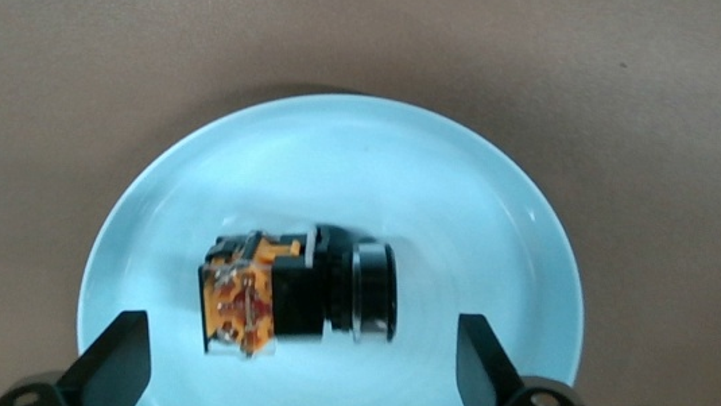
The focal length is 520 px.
From the end effector fingertips to the orange switch @ [298, 287] it is 2 cm.
